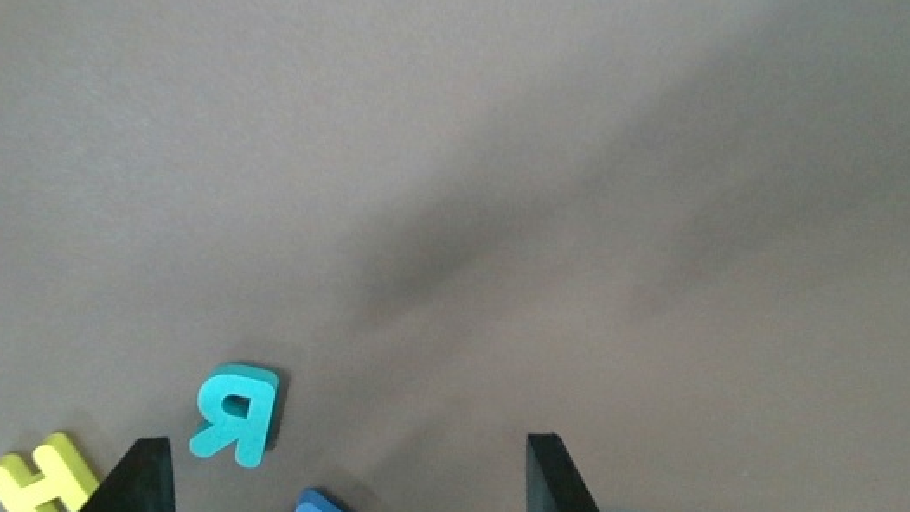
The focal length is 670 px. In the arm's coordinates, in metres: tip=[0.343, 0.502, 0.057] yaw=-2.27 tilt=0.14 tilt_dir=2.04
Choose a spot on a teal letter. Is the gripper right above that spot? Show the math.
Teal letter: at (236, 412)
Going straight down, the gripper lands at: (371, 336)
Error right in the image ≈ -0.047 m
Error up in the image ≈ -0.025 m
Image right, in the arm's axes = (cos(yaw), sin(yaw)) = (cos(-2.27), sin(-2.27)) = (-0.644, -0.765)
Image up, in the arm's axes = (-sin(yaw), cos(yaw)) = (0.765, -0.644)
Move = error right × image right + error up × image up = -0.047 × (-0.644, -0.765) + (-0.025) × (0.765, -0.644) = (0.011, 0.052) m
New position = tip + move = (0.343, 0.502) + (0.011, 0.052) = (0.354, 0.554) m
Distance to move = √(0.011² + 0.052²) = 0.053 m
Lined up (within 0.02 m)? 0.053 ≥ 0.02, so no
